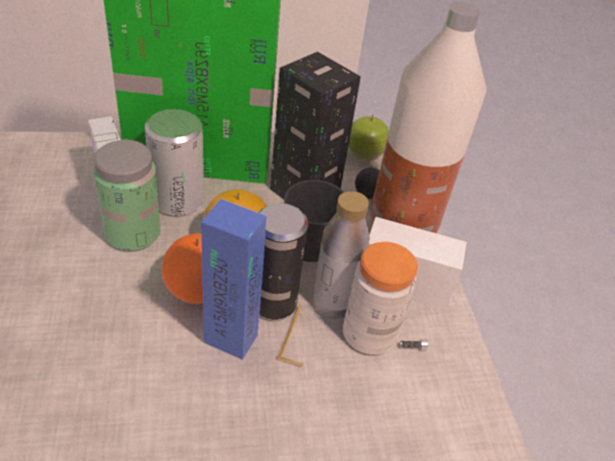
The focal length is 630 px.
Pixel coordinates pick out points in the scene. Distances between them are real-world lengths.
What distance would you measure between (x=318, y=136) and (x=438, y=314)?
249 millimetres

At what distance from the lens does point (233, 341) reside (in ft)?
2.123

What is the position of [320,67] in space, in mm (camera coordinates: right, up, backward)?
(15, 189, -737)

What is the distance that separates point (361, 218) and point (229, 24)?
273 millimetres

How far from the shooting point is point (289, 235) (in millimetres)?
613

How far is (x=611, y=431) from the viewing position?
1.493 m

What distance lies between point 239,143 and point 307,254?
178 millimetres

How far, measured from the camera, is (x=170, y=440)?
0.593 meters

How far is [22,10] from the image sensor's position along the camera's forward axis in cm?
112.3

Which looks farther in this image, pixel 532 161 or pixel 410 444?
pixel 532 161

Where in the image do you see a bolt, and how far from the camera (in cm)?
(415, 344), 68.9 cm

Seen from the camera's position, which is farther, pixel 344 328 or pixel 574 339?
pixel 574 339

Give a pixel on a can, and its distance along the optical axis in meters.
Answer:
[282, 259], 0.631 meters

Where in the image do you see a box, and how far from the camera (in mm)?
(312, 122), 732 mm

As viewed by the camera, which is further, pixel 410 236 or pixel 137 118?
pixel 137 118

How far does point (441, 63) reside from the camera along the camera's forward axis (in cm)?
61.5

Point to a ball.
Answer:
(367, 181)

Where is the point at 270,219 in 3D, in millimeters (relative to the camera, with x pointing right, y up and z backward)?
(-36, 11, -625)

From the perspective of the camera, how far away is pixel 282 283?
25.86 inches

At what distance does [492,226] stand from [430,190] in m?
1.341

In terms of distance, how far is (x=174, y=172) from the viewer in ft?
2.465
